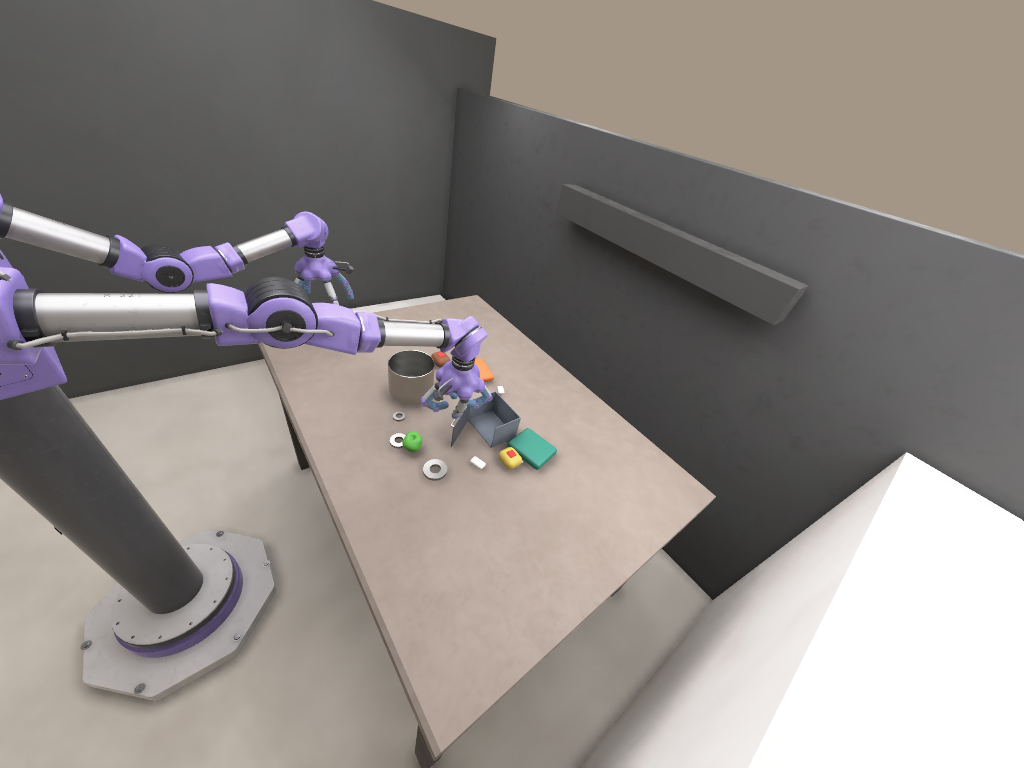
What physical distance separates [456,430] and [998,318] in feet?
4.420

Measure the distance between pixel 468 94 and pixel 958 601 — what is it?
2.648 metres

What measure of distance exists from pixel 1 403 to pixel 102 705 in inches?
42.55

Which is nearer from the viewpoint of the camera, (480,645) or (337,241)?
(480,645)

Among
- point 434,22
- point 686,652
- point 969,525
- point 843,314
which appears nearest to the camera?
point 969,525

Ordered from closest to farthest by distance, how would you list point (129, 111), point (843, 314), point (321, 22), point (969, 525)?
point (969, 525)
point (843, 314)
point (129, 111)
point (321, 22)

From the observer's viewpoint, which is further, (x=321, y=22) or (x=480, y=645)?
(x=321, y=22)

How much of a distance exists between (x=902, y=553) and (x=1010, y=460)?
0.457 meters

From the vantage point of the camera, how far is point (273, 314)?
0.601 meters

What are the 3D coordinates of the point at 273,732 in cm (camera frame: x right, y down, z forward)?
(-72.7, 106.2, 113.3)

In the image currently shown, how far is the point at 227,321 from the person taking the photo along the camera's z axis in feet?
1.900

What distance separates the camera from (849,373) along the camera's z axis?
1093 millimetres

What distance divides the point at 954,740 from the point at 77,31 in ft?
9.348

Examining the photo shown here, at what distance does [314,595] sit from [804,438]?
184.9cm

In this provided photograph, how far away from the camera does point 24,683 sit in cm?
111.7

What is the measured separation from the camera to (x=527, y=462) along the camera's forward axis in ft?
3.733

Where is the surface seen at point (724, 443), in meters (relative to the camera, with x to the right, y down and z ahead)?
(0.829, 0.232, 1.450)

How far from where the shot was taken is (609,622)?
1546 millimetres

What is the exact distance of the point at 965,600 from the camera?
0.704 m

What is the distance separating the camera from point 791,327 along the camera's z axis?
117.4cm

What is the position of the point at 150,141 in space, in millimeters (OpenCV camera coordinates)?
(-1498, -1005, 1541)

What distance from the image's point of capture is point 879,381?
41.19 inches

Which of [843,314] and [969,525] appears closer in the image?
[969,525]
